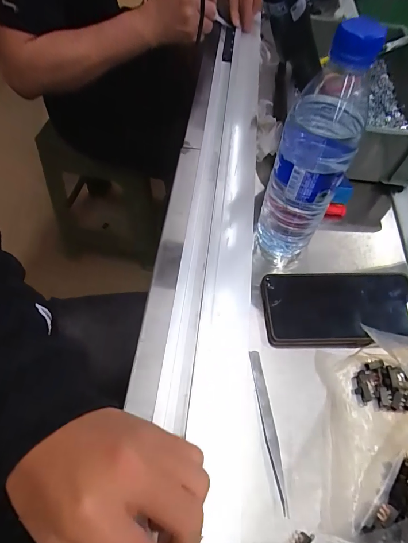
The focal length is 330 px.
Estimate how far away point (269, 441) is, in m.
0.283
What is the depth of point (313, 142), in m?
0.275
